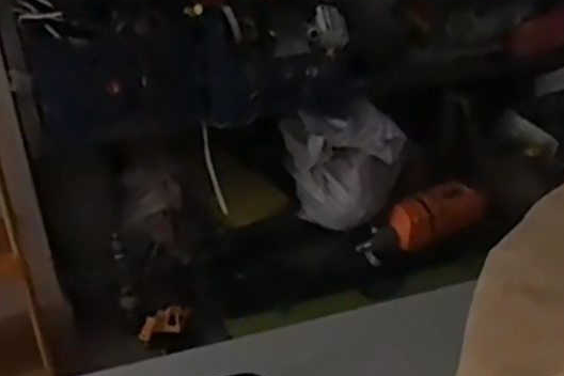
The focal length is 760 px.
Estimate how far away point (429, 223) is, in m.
1.806
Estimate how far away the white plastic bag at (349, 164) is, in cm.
184.6
